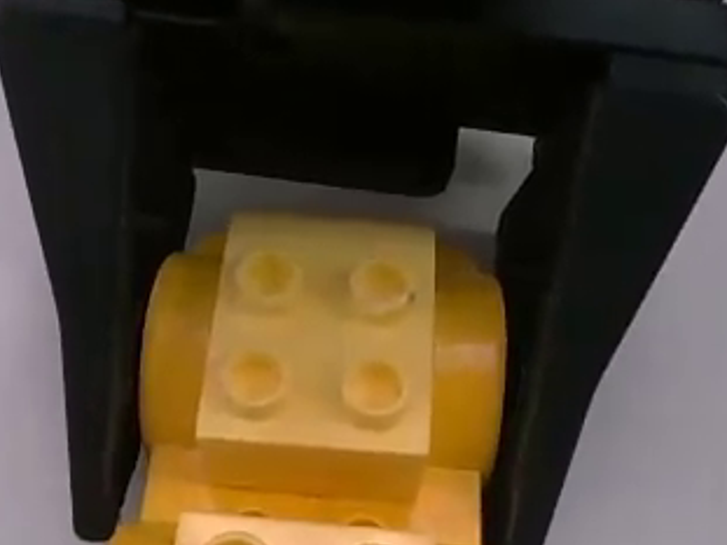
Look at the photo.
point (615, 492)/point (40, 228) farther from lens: point (615, 492)
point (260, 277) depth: 5.4 inches
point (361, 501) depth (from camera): 5.2 inches
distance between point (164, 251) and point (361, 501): 2.1 inches
